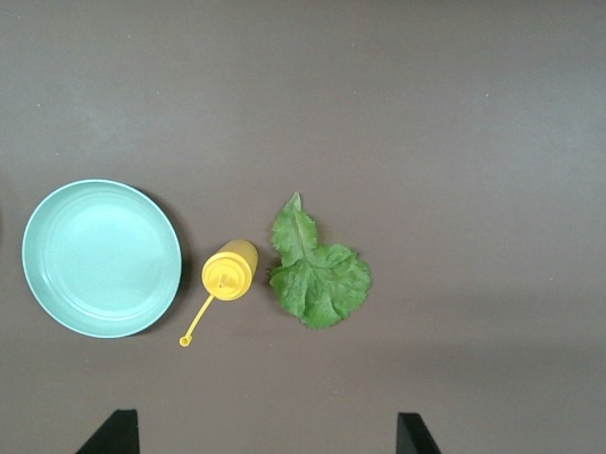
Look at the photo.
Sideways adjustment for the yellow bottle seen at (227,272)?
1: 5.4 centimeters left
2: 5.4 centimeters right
1: 5.4 centimeters left

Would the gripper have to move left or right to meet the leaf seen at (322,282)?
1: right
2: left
1: right

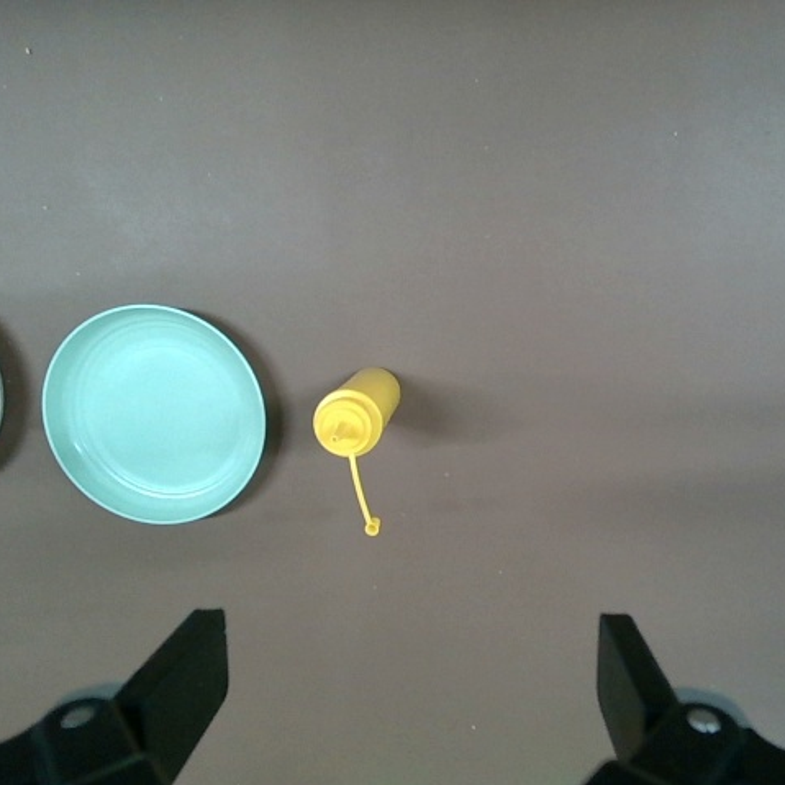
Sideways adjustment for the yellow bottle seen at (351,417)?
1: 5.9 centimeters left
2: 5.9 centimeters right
1: 5.9 centimeters left

